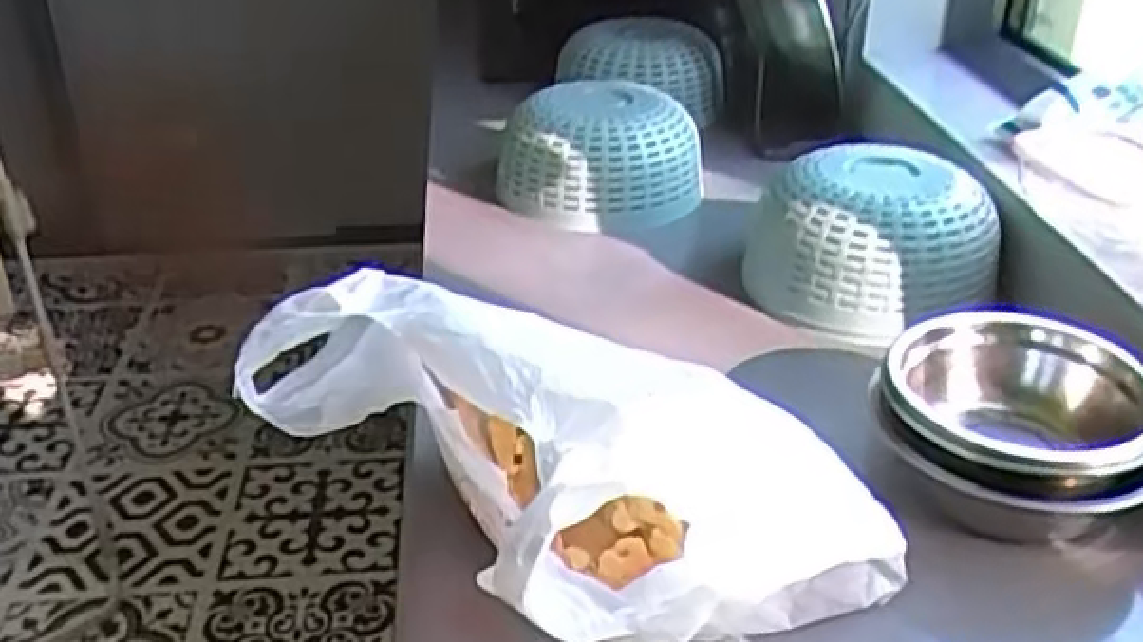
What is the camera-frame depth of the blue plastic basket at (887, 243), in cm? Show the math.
Edges: (744, 243), (1000, 243)
Physical span parallel to the image plane ≈ 24.3 cm
Apparent span = 1000 - 744 = 256 px
Focal length ≈ 1100 px
Depth = focal length × physical span / apparent span = 1100 × 24.3 / 256 = 104.4 cm
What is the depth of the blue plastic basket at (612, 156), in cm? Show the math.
Edges: (497, 156), (702, 155)
Physical span parallel to the image plane ≈ 23.0 cm
Apparent span = √((702 - 497)² + (156 - 155)²) = 205 px
Depth = focal length × physical span / apparent span = 1100 × 23.0 / 205 = 123.4 cm
